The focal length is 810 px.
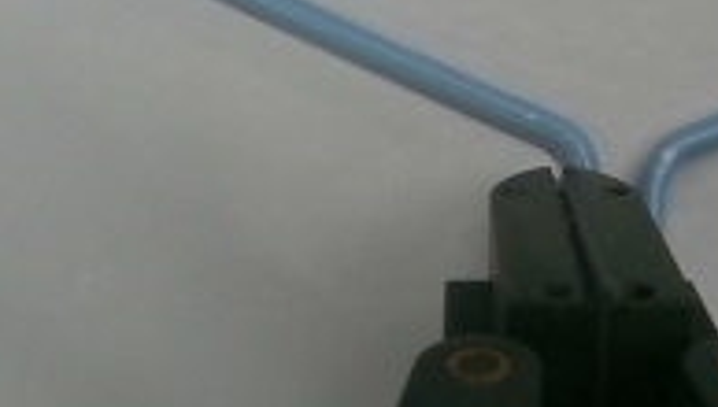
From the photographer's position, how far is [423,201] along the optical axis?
0.383ft

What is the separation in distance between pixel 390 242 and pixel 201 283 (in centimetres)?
2.9

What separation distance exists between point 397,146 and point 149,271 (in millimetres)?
42

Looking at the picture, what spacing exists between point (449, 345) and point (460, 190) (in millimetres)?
48

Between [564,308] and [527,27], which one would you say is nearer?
[564,308]

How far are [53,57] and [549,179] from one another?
0.079 m

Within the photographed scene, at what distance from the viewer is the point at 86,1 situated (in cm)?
13.2

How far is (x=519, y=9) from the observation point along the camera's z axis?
0.116 metres

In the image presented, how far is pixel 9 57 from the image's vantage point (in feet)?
0.440

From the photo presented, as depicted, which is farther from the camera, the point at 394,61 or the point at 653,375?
the point at 394,61

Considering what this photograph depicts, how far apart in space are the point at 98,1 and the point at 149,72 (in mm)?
14

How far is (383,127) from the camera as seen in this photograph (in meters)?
0.119

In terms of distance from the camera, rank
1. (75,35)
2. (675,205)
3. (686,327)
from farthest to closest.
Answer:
(75,35) → (675,205) → (686,327)

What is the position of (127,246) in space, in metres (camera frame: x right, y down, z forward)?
(-0.034, 0.006, 0.127)

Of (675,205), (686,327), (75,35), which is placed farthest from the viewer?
(75,35)

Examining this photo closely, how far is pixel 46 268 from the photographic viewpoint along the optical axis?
0.426 ft

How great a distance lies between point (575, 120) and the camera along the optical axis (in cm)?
11.3

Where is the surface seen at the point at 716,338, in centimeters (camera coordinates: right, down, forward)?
(3.2, 1.2, 6.8)

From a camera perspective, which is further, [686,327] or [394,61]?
[394,61]

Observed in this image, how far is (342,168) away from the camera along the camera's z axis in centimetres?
12.0

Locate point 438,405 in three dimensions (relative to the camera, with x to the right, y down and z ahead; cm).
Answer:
(0.6, 1.6, 6.2)

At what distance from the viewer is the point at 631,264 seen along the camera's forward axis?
7.4 cm

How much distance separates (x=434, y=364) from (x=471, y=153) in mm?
53
